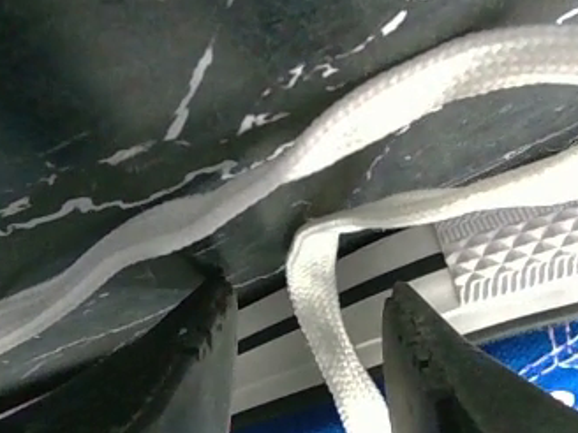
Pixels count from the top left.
Depth of point 561,143 from the viewer, in inches? Answer in a sentence.
Looking through the camera, point 561,143 is about 5.8 inches away.
How far away does point 355,298 sit from the point where this was shot, in inches? Answer in a sentence.
The camera is separated from point 355,298 by 5.8 inches.
What depth would a depth sensor at the camera report for point 265,296, in inches? Answer in a sentence.
The depth of point 265,296 is 6.4 inches.
Guess how far point 154,359 is from the lens. I need it in inches. Answer in a sentence.
From where the picture was taken, point 154,359 is about 3.8 inches away.
Point 464,55 and point 557,233: which one is nearer to the camera? Answer in a sentence.
Comparing point 464,55 and point 557,233, the smaller distance from the camera belongs to point 464,55.
